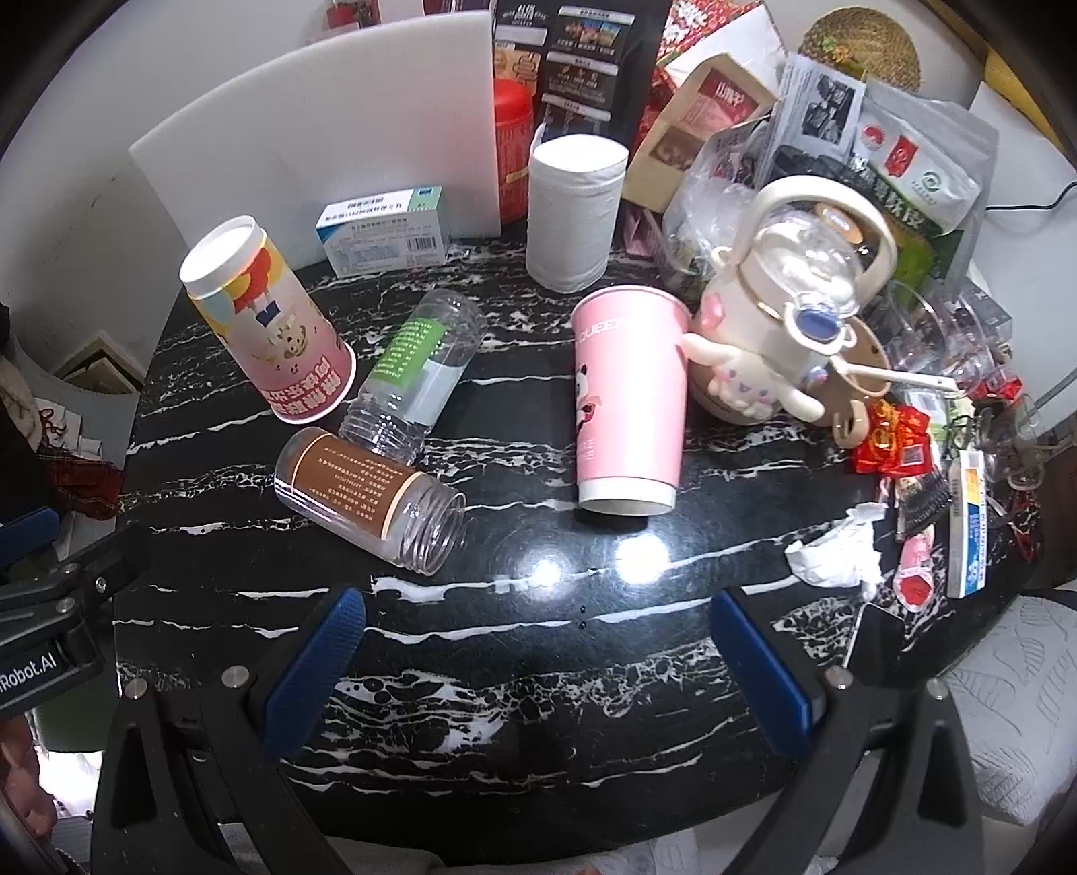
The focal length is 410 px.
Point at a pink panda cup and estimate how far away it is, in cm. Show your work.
Location: (630, 359)
Endpoints: (575, 400), (685, 400)
Size in pixels = 685 - 575 = 110 px
Real size ~ 7.1 cm
Depth = focal length * real size / size in pixels = 410 * 7.1 / 110 = 26.5 cm
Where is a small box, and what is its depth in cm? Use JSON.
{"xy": [394, 229], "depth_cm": 32.3}
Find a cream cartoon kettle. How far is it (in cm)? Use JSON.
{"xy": [765, 335], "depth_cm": 21.2}
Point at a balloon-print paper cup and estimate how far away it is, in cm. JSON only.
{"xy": [248, 296], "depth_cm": 19.2}
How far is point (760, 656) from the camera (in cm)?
7.6
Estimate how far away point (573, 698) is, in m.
0.242
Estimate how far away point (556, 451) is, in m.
0.304
